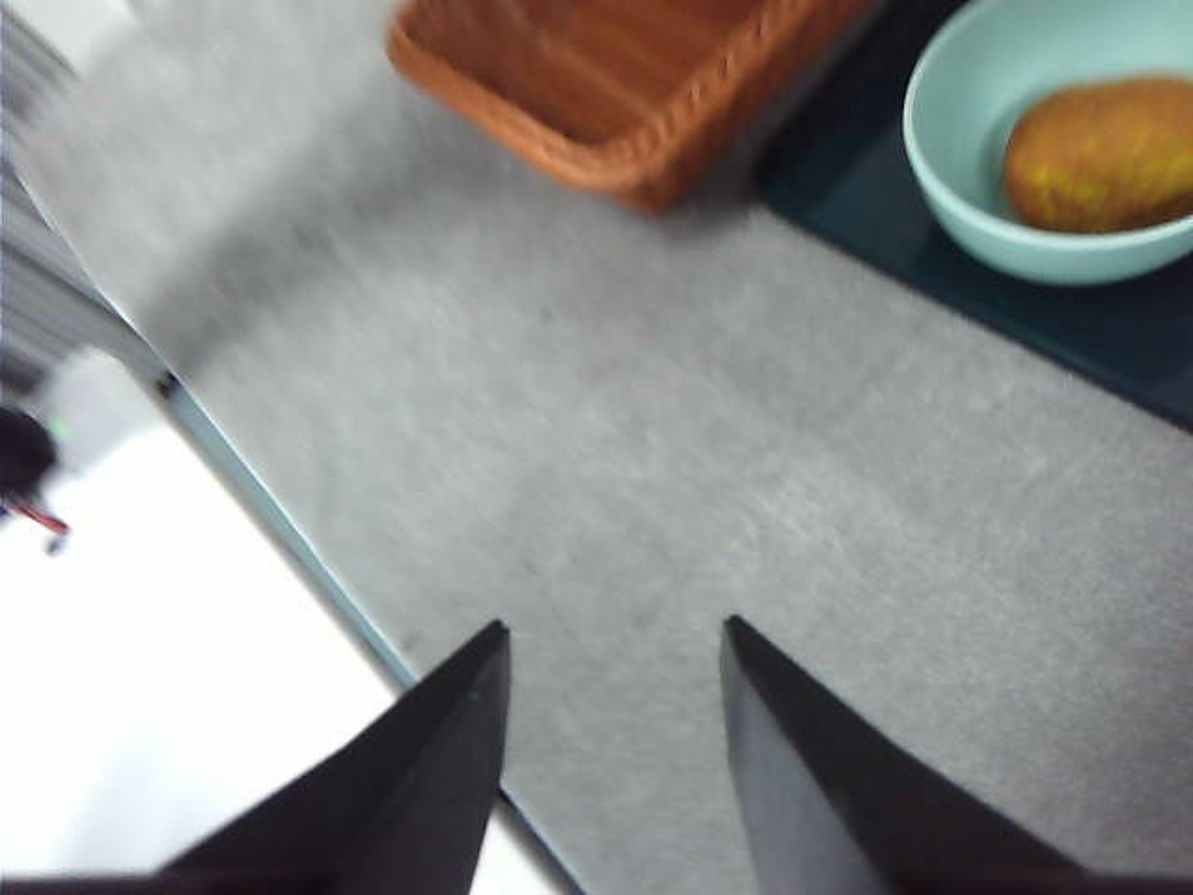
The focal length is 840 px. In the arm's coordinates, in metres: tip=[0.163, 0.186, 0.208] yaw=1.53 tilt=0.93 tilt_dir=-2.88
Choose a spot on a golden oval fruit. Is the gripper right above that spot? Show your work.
Golden oval fruit: at (1104, 153)
Where the gripper would land: (823, 791)
Gap right in the picture ~ 0.122 m
Gap up in the picture ~ 0.188 m
Picture right, in the arm's axes = (cos(yaw), sin(yaw)) = (cos(1.53), sin(1.53)) = (0.041, 0.999)
Picture up, in the arm's axes = (-sin(yaw), cos(yaw)) = (-0.999, 0.041)
Move = gap right * picture right + gap up * picture up = 0.122 * (0.041, 0.999) + 0.188 * (-0.999, 0.041) = (-0.183, 0.130) m
Target = tip + move = (0.163, 0.186) + (-0.183, 0.130) = (-0.020, 0.316) m
Length of the move = sqrt((-0.183)**2 + 0.130**2) = 0.224 m
Lined up (within 0.02 m)? 0.224 >= 0.02, so no
